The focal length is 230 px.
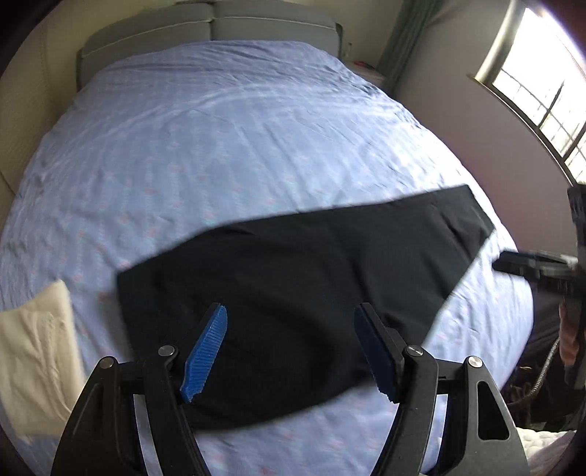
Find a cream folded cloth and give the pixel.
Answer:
(33,362)

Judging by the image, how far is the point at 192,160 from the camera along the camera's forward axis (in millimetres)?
378

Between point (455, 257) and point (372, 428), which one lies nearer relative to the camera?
point (372, 428)

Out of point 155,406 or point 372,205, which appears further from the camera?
point 372,205

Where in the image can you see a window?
(541, 87)

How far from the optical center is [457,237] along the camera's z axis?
418 mm

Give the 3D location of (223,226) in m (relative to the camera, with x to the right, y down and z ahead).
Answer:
(-0.093, -0.027, 0.304)

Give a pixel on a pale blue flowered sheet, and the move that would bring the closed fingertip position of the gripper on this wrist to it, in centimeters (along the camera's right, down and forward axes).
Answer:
(227, 139), offset (-13.2, -26.1, 29.4)

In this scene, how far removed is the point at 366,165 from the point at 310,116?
0.714ft

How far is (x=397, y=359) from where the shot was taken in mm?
66

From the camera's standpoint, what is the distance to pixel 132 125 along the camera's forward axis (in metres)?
0.421

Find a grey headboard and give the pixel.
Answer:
[205,26]

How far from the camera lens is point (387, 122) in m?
0.657

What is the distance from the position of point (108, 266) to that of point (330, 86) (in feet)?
3.094

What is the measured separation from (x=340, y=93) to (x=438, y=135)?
1.250m

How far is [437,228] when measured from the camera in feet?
1.351

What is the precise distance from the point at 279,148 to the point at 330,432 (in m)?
0.495

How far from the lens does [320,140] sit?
19.08 inches

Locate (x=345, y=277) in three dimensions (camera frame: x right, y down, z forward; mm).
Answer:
(74, 42, 296)

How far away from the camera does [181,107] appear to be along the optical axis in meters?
0.475

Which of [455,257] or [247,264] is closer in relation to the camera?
[247,264]
